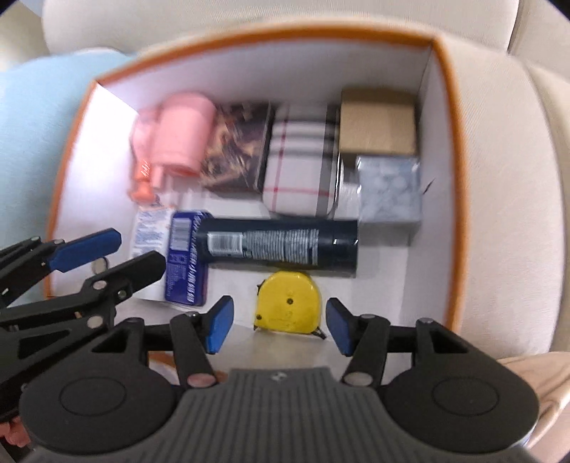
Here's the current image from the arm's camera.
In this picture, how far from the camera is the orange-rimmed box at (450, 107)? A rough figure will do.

0.11 m

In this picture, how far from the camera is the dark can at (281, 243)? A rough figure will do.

0.19 m

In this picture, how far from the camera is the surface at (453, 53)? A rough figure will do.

0.23 m

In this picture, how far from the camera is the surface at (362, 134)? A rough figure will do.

0.18 m

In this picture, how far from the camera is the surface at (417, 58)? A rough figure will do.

0.13 m

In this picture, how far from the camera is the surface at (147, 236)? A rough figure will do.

0.25 m

